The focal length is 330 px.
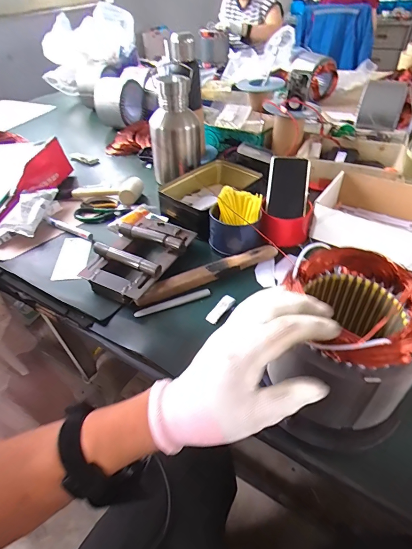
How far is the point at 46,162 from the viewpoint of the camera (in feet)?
2.894

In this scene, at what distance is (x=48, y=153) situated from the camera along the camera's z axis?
2.927 feet

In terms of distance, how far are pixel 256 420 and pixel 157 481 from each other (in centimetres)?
30.8

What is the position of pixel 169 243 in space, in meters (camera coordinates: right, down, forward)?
(-0.068, -0.057, 0.604)

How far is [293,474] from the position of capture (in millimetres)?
1034

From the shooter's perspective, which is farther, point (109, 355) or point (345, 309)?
point (109, 355)

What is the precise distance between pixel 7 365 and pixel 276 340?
59.1cm

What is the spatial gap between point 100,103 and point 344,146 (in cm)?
85.8

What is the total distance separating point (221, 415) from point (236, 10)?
2519 mm

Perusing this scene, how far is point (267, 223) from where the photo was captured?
62.5 centimetres

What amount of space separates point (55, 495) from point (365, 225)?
0.601m

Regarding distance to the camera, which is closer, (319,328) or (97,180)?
(319,328)

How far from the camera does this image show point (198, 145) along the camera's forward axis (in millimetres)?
845

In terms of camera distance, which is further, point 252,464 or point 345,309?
point 252,464

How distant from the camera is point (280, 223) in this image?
0.633 meters

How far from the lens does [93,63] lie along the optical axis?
1.417 m

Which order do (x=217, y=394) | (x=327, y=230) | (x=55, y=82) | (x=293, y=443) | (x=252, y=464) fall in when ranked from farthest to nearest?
1. (x=55, y=82)
2. (x=252, y=464)
3. (x=327, y=230)
4. (x=293, y=443)
5. (x=217, y=394)

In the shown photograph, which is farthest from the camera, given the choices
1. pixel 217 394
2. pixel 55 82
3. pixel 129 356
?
pixel 55 82

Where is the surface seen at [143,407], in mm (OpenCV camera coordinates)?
(-54, 116, 283)

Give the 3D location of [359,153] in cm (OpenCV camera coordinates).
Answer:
(41.8, -33.0, 88.6)

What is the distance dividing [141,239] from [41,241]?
0.750ft

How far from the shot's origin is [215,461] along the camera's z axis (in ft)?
2.005

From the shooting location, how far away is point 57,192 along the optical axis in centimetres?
82.0
